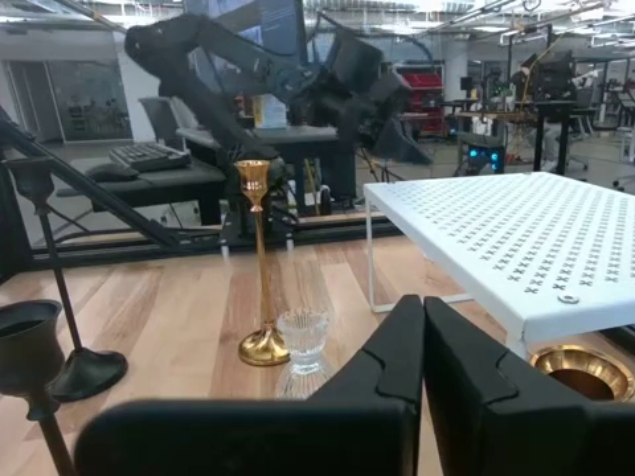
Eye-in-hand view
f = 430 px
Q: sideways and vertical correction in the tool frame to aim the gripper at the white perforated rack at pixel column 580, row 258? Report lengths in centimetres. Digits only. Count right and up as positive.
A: 10.4, -4.2
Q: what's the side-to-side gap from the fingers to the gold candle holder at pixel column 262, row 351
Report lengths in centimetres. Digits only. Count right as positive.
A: -12.9
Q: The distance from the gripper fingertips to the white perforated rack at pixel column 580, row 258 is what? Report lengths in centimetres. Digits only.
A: 17.6
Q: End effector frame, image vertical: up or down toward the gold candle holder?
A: down
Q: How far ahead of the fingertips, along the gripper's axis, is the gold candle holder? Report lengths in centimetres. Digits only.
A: 26.3
